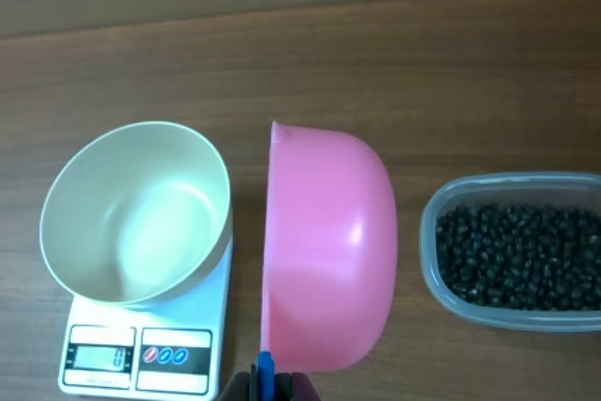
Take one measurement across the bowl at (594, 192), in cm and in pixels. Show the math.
Real size ≈ 12.2 cm
Edge pixels: (544, 172), (544, 331)
Apparent size = 331 - 172 = 159 px
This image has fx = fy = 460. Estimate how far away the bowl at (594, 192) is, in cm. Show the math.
Distance = focal length * real size / apparent size = 460 * 12.2 / 159 = 35.3 cm
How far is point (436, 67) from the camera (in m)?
0.502
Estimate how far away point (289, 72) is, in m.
0.536
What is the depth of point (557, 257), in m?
0.348
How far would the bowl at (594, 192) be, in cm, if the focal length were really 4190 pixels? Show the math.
Distance = focal length * real size / apparent size = 4190 * 12.2 / 159 = 321.5 cm
